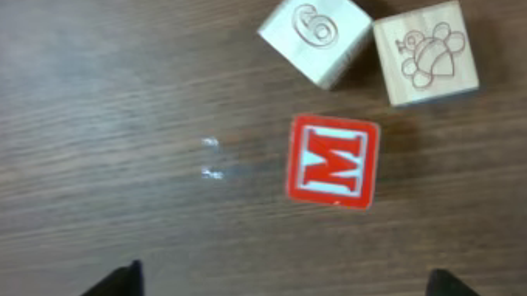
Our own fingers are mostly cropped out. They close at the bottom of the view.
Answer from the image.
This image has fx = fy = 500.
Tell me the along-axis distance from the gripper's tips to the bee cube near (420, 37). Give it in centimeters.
Only counting the approach direction, the bee cube near (420, 37) is forward of the fingertip plane by 9.4 centimeters.
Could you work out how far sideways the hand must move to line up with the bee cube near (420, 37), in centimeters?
The lateral offset of the bee cube near (420, 37) from the gripper fingertips is 4.6 centimeters right.
